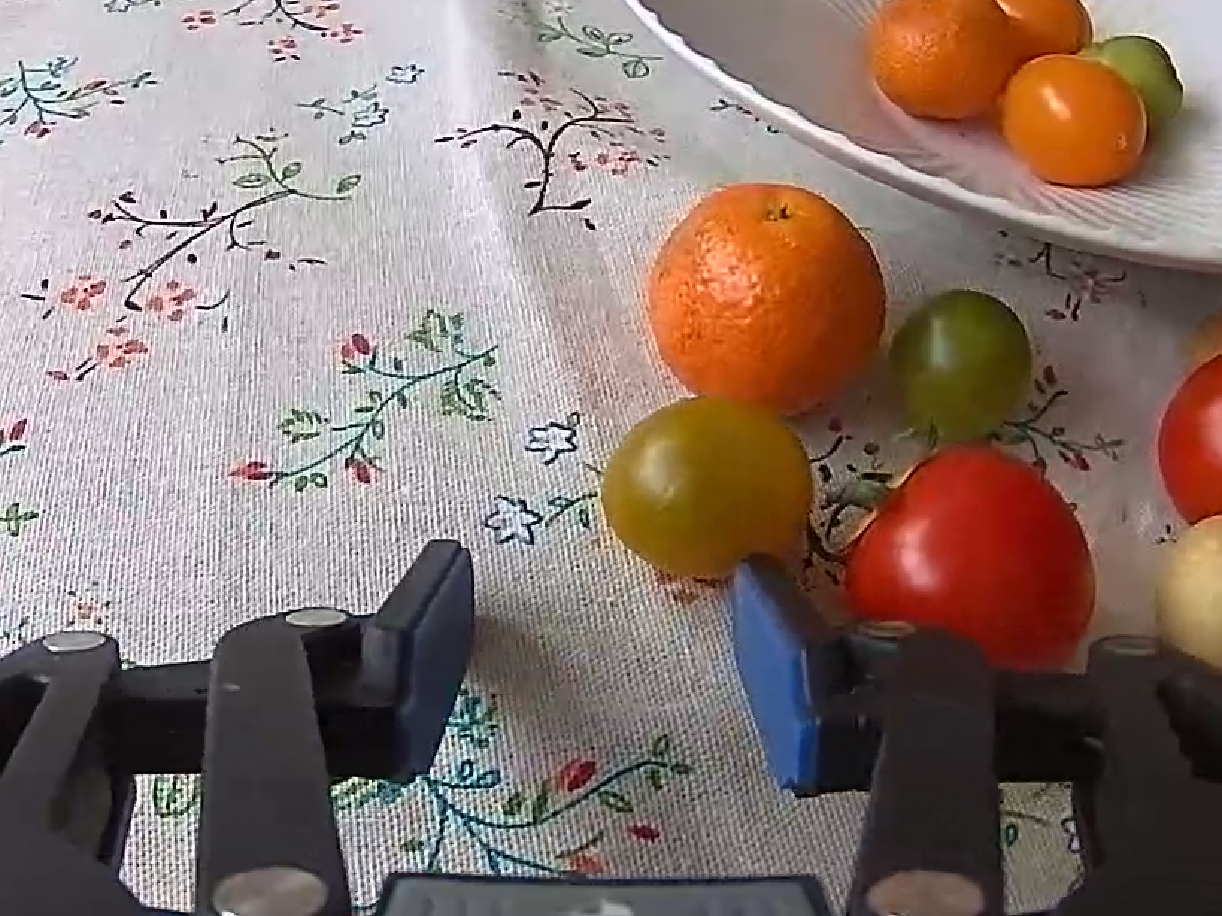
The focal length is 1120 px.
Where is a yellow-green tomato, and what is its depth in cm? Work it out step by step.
Position in the image: (706, 488)
Opposite edges: (604, 518), (808, 460)
Size in the image = √((808 - 604)² + (518 - 460)²) = 212 px
True size ≈ 3.1 cm
Distance = focal length · true size / size in the image = 1120 · 3.1 / 212 = 16.4 cm
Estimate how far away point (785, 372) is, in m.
0.18
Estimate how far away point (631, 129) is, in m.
0.25
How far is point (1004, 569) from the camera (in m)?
0.14
